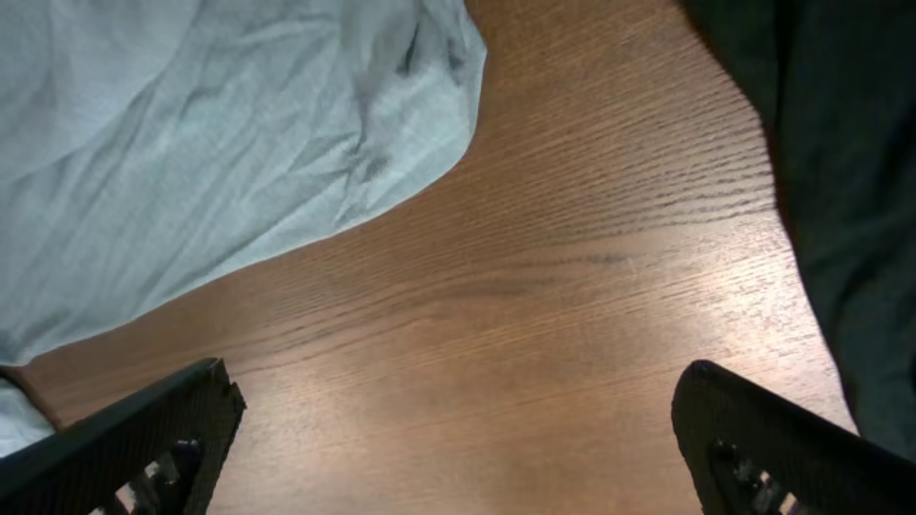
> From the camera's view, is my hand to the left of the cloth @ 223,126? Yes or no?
no
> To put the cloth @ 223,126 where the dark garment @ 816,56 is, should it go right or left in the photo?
right
